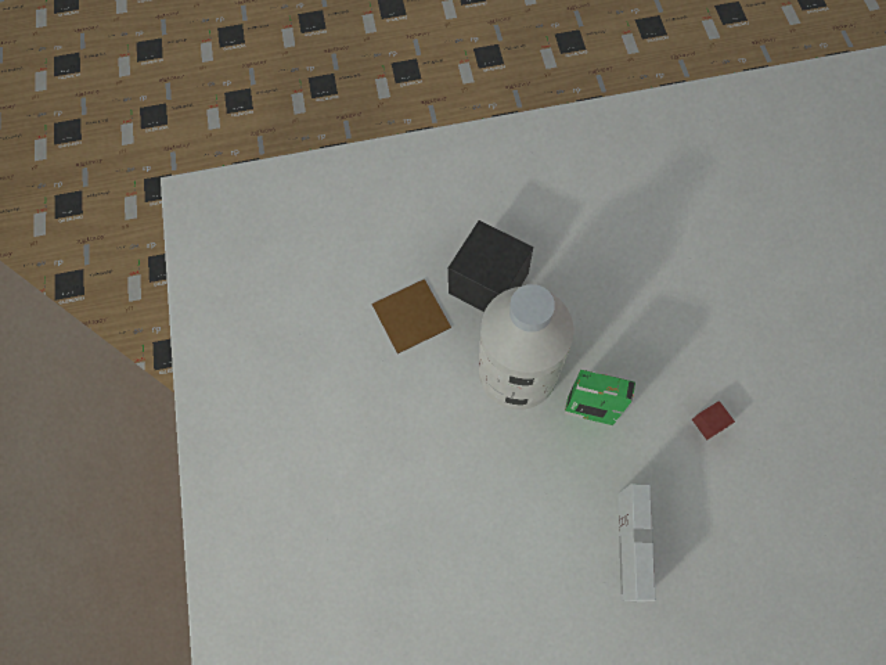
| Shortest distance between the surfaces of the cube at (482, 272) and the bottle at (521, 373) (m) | 0.015 meters |
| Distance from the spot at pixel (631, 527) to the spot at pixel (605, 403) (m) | 0.093 meters |
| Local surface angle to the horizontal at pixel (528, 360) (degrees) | 54° |
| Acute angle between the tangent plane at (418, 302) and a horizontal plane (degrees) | 0° |
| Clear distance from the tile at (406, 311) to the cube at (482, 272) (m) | 0.013 meters |
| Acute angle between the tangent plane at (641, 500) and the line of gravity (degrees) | 90° |
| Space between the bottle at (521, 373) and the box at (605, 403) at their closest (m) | 0.013 meters |
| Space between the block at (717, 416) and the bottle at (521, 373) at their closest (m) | 0.116 meters |
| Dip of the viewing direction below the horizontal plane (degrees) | 69° |
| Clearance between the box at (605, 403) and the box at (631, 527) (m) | 0.057 meters |
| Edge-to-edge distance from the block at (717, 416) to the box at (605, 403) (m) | 0.063 meters |
